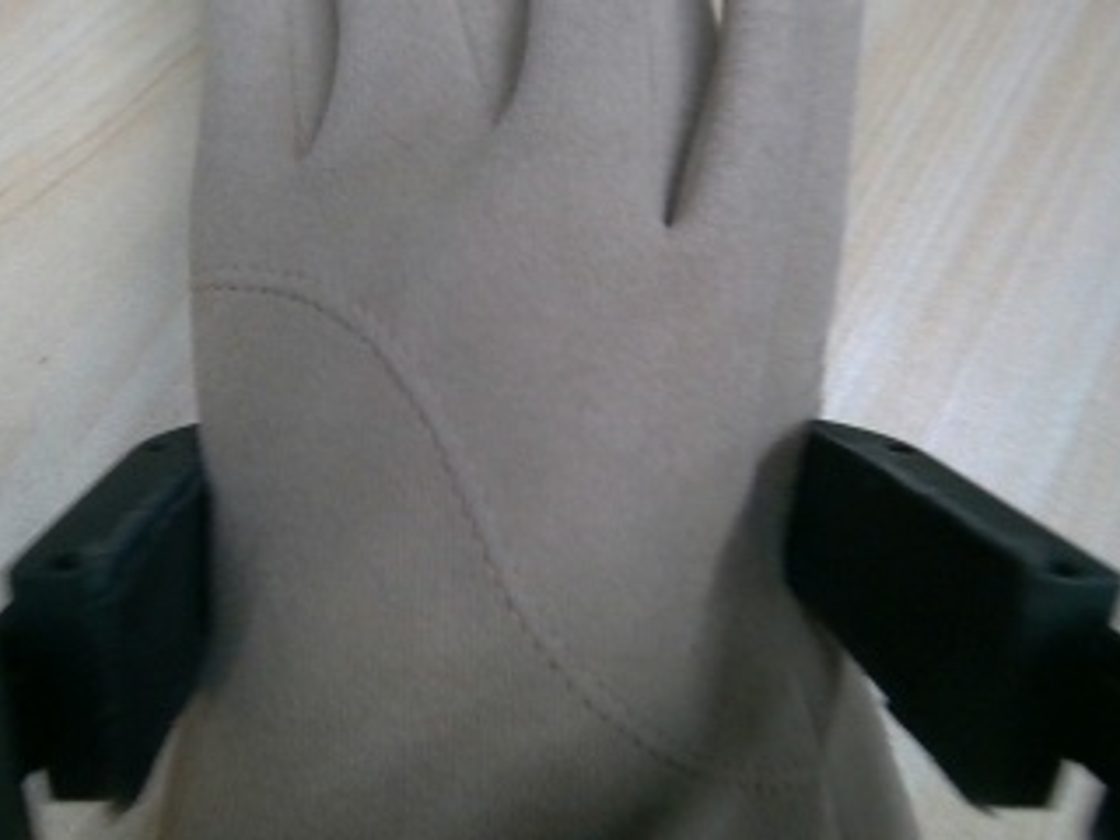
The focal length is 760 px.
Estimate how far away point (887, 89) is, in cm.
13.6
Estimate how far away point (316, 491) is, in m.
0.09
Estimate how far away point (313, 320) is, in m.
0.10
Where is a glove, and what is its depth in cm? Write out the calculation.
Pixel: (516, 239)
Edge pixels: (204, 420), (803, 420)
Apparent span = 803 - 204 = 599 px
Actual span ≈ 7.5 cm
Distance = focal length × actual span / apparent span = 760 × 7.5 / 599 = 9.5 cm
